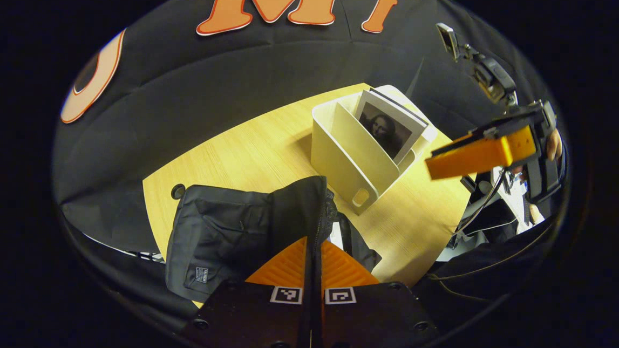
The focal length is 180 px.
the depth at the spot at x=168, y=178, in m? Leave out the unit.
0.435
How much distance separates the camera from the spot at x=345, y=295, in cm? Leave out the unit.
6.1
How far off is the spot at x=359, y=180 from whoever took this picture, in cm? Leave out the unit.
33.8
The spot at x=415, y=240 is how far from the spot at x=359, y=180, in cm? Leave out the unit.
27.9
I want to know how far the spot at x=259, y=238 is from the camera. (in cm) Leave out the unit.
32.0
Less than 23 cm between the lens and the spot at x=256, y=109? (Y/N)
N
